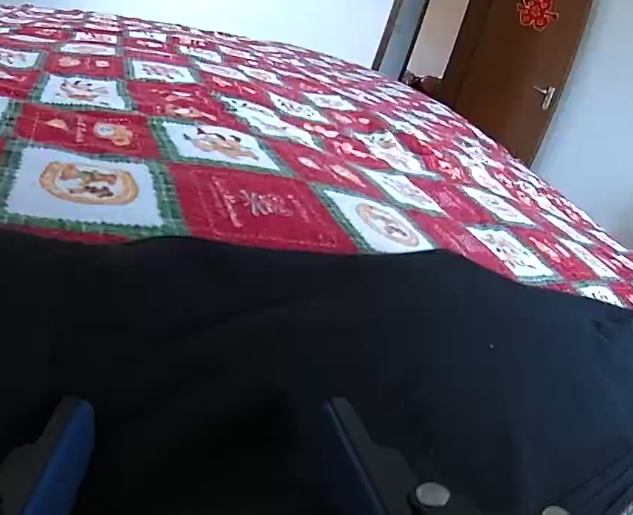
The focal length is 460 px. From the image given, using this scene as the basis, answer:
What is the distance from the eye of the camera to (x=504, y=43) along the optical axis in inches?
104.44

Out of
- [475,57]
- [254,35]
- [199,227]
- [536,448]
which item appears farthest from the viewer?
[475,57]

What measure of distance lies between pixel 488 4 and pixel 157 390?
11.416ft

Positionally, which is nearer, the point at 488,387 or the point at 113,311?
the point at 113,311

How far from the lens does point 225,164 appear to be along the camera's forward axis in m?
0.29

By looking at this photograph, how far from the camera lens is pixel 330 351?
14.5cm

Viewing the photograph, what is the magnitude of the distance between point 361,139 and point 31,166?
1.499ft

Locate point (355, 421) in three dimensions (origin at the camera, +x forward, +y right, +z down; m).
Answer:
(0.099, 0.010, 0.037)

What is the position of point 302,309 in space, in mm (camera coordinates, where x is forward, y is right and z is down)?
(153, -5, 18)

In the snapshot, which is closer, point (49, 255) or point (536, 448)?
point (49, 255)

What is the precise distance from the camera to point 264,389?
0.403 ft

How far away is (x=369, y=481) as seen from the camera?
7.9 centimetres

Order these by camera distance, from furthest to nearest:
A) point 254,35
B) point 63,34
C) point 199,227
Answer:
point 254,35, point 63,34, point 199,227

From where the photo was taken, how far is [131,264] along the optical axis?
13.1 cm

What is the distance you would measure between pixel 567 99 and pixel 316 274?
2.90 m

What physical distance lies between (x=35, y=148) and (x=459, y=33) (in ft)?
11.39

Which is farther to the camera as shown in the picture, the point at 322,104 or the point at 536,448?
the point at 322,104

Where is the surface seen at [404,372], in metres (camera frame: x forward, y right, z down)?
(0.156, 0.032, 0.040)

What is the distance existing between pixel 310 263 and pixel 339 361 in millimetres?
45

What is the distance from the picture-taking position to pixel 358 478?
0.08m

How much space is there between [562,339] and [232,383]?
219mm

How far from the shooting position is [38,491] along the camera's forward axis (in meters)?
0.06

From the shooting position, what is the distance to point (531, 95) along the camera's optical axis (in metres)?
2.52
